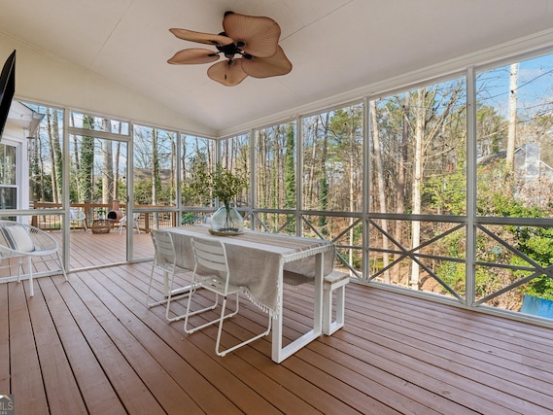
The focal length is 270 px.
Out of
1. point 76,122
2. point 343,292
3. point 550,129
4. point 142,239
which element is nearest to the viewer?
point 343,292

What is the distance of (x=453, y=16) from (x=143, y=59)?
3482 millimetres

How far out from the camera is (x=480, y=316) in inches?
110

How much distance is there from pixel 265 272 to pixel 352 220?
3.41m

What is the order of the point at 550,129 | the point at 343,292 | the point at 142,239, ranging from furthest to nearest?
1. the point at 142,239
2. the point at 550,129
3. the point at 343,292

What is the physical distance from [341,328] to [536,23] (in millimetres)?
3065

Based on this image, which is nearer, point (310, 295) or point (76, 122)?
point (310, 295)

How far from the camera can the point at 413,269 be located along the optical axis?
14.7 feet

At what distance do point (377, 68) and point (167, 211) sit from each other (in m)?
4.05

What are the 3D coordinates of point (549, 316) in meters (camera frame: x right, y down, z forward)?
(2.71, 1.08, 2.86)

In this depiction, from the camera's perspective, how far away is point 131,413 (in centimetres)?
139

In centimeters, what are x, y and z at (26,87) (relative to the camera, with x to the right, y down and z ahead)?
(-329, -157, 344)

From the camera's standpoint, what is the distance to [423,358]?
2.00 metres

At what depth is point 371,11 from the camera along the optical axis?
2437 millimetres

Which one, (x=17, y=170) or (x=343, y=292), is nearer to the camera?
(x=343, y=292)

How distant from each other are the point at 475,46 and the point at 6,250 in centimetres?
527

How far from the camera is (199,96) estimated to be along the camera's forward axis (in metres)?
4.36

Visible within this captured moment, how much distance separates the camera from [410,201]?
4093mm

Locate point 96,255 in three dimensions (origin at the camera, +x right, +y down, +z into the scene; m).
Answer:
(-3.03, 0.80, 4.45)

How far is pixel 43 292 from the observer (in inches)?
121

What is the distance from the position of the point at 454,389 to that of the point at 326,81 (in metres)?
3.33

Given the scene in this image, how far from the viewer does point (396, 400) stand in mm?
1572

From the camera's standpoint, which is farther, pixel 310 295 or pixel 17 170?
pixel 17 170
